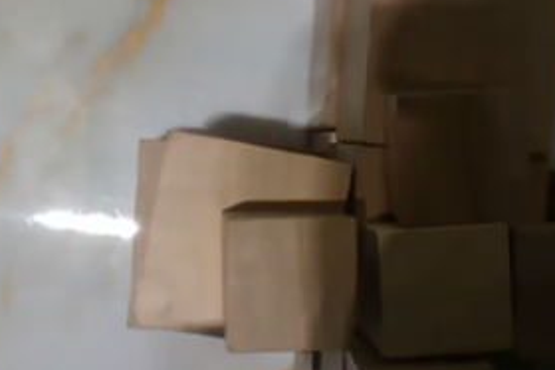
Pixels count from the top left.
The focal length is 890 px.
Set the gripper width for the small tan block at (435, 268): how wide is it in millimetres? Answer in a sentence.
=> I'd put it at 33 millimeters.
